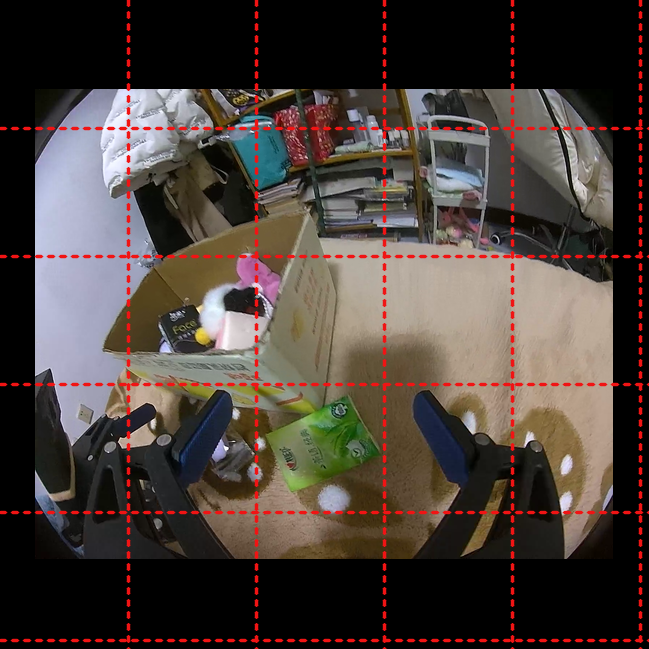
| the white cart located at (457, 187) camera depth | 50 cm |
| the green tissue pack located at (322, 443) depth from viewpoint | 15 cm |
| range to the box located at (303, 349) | 15 cm |
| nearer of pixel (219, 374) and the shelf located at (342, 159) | pixel (219, 374) |
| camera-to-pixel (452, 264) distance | 24 cm |
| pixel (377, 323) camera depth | 23 cm |
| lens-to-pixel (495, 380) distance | 16 cm |
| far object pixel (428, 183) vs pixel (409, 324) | pixel (428, 183) |
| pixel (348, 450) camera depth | 14 cm |
